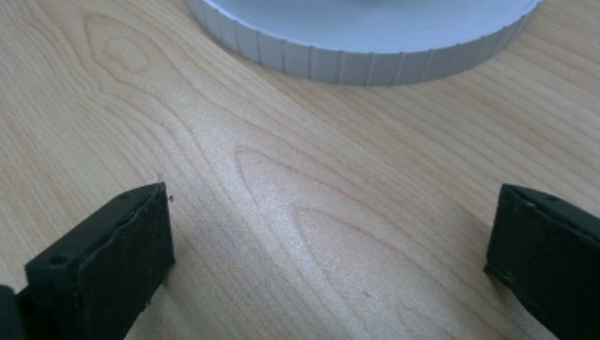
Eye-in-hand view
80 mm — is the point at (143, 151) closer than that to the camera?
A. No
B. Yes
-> A
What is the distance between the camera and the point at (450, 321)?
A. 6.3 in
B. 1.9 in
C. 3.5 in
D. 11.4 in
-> C
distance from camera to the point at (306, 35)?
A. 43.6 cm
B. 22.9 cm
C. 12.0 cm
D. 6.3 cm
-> C
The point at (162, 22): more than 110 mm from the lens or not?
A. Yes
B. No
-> A
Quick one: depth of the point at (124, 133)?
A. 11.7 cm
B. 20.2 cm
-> A
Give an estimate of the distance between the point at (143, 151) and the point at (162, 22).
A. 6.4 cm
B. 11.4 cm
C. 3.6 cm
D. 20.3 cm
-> A
